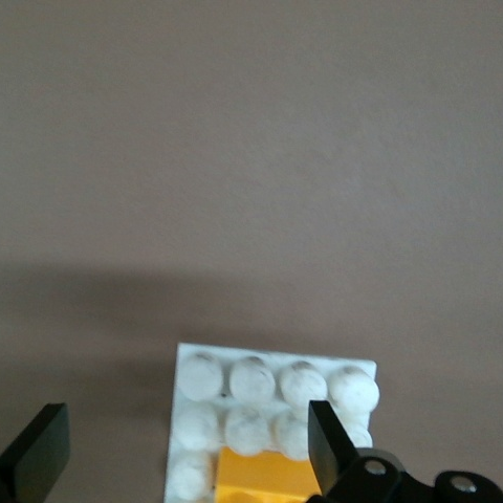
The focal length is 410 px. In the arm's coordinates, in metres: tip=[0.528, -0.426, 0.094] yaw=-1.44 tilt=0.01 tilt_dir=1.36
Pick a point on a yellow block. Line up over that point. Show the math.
Yellow block: at (267, 477)
Where the gripper would land: (200, 339)
Gap right in the picture ≈ 0.039 m
Gap up in the picture ≈ -0.073 m
Picture right, in the arm's axes = (cos(yaw), sin(yaw)) = (cos(-1.44), sin(-1.44)) = (0.130, -0.991)
Picture up, in the arm's axes = (-sin(yaw), cos(yaw)) = (0.991, 0.130)
Move = gap right · picture right + gap up · picture up = 0.039 · (0.130, -0.991) + (-0.073) · (0.991, 0.130) = (-0.067, -0.048) m
Goal = tip + move = (0.528, -0.426) + (-0.067, -0.048) = (0.461, -0.474) m
Distance to move = √((-0.067)² + (-0.048)²) = 0.082 m
Lined up before moving (within 0.02 m)? 0.082 ≥ 0.02, so no
